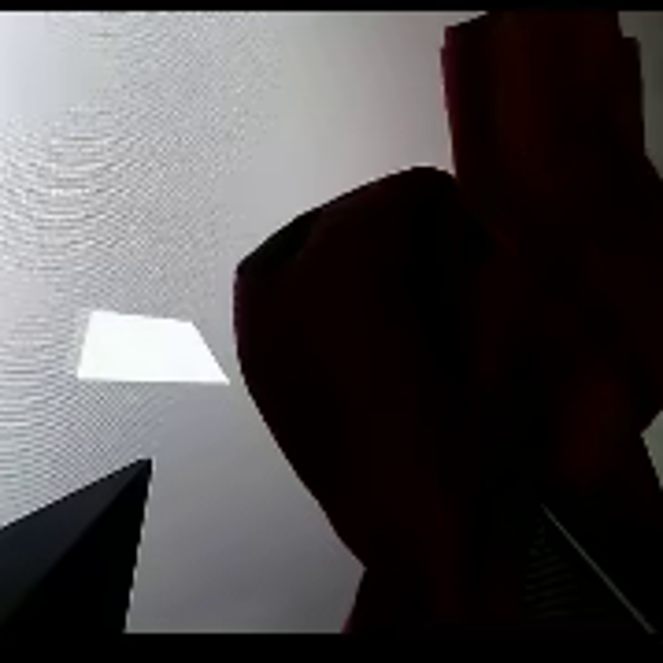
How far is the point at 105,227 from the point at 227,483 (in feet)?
0.365

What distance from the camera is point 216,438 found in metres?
0.308

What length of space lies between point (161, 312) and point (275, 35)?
9.5cm

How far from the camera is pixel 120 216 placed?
0.831 ft

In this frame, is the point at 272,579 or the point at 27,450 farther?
the point at 272,579

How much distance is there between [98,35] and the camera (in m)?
0.234

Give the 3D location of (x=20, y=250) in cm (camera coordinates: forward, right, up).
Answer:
(23.2, -8.2, 2.1)

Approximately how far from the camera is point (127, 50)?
0.242m

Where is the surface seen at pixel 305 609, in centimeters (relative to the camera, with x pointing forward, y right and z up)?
(37.5, -1.1, -11.8)

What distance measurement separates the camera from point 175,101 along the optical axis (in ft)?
0.848

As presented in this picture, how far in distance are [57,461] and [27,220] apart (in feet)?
0.238

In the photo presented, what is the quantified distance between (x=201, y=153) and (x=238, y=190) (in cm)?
2.0

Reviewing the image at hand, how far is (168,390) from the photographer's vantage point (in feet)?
0.934

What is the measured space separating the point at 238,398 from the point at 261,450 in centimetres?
2.7

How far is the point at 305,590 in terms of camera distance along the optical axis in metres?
0.372

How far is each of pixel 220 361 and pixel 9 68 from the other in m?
0.119

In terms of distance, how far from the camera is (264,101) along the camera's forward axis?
28.4cm

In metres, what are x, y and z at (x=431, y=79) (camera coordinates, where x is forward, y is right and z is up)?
(0.347, 0.039, 0.098)

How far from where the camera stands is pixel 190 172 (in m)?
0.269
